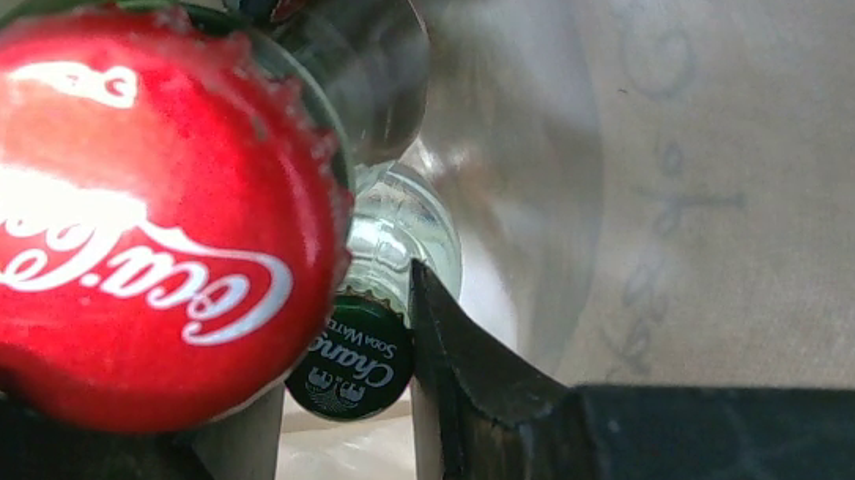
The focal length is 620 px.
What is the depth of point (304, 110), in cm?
3.8
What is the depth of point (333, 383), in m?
0.098
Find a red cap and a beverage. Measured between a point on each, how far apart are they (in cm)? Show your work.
Red cap: at (123, 208), depth ≈ 3.4 cm
Beverage: at (356, 369), depth ≈ 9.9 cm
Offset across the image ≈ 2.9 cm
Depth offset = 9.9 - 3.4 = 6.5 cm
Total distance = sqrt(offset across the image^2 + depth offset^2) = sqrt(2.9^2 + 6.5^2) = 7.1 cm
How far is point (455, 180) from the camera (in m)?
0.228
